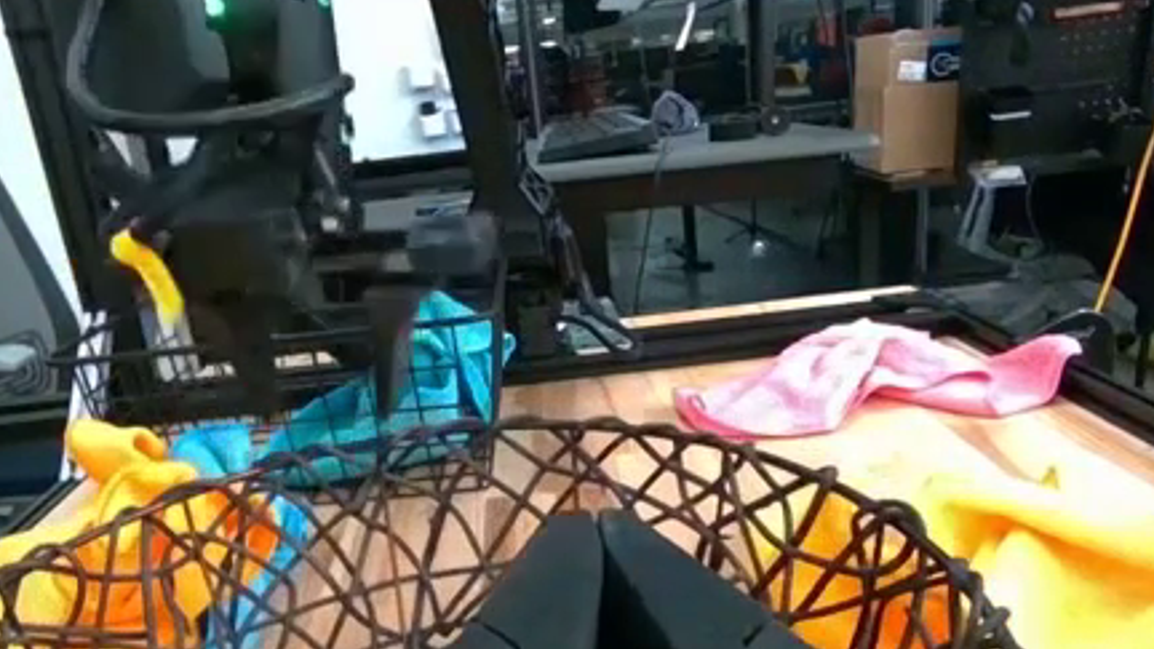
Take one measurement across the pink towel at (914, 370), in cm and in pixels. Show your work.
Physical size ≈ 28.6 cm
Edges: (676, 394), (1075, 354)
Size in the image = √((1075 − 676)² + (394 − 354)²) = 401 px
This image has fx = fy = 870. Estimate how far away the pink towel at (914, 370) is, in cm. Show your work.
Depth = focal length × physical size / size in the image = 870 × 28.6 / 401 = 62.0 cm
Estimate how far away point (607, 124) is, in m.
1.390
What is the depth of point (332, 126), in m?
0.388
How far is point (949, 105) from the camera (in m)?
2.598
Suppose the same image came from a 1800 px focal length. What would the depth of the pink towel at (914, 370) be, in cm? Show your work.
Depth = focal length × physical size / size in the image = 1800 × 28.6 / 401 = 128.4 cm
